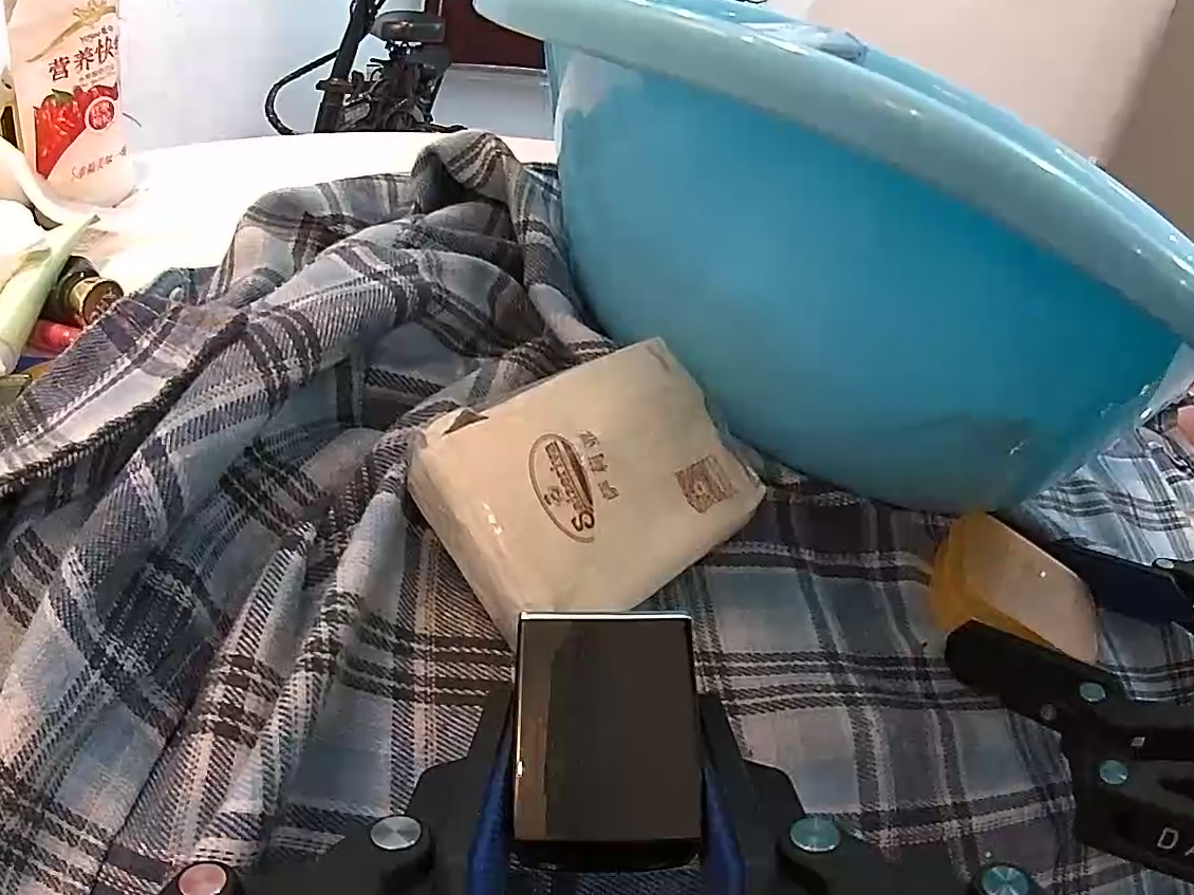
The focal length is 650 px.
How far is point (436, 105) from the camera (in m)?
2.48
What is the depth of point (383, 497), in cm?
13.7
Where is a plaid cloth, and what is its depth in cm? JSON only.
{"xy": [167, 628], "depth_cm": 10.9}
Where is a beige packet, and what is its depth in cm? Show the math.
Pixel: (573, 493)
Endpoints: (522, 391), (652, 593)
Size in pixels = √((652 - 522)² + (593 - 391)²) = 240 px
Real size ≈ 5.4 cm
Distance = focal length · real size / size in pixels = 650 · 5.4 / 240 = 14.6 cm
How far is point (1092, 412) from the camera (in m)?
0.12
